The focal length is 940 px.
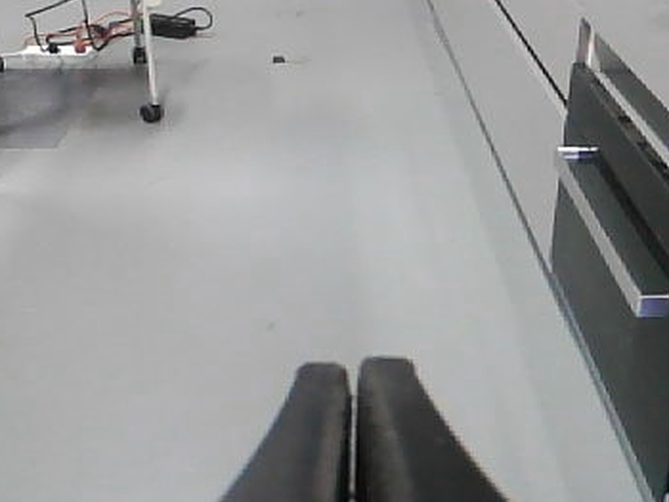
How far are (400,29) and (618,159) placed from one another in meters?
2.134

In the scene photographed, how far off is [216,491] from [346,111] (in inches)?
57.77

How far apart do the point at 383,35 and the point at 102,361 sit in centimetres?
193.1

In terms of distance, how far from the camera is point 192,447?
145.5cm

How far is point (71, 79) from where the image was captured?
2862 millimetres

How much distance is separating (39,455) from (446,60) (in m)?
1.976

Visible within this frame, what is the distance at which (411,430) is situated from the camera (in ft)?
0.326

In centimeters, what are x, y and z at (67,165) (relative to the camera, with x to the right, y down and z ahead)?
(-65.6, -21.3, 233.6)

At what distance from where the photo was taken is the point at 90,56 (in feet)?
10.027

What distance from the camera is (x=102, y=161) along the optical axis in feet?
7.733

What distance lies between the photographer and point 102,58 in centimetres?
304.0

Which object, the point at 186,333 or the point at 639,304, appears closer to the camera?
the point at 639,304

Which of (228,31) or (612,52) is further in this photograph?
(228,31)

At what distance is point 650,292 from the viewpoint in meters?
1.081

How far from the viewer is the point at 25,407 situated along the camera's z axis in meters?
1.540

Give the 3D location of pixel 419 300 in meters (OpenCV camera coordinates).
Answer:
(0.162, 0.095, 1.801)

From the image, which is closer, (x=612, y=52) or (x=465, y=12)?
(x=612, y=52)

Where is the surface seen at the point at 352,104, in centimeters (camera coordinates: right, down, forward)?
(5.2, -42.0, 267.4)

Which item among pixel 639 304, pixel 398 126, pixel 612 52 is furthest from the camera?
pixel 398 126

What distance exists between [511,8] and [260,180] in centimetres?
70.8

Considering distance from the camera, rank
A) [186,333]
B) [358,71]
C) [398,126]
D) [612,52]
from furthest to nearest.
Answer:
[358,71] > [398,126] > [186,333] > [612,52]

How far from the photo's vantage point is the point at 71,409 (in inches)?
60.39

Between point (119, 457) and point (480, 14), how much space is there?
148.4 cm
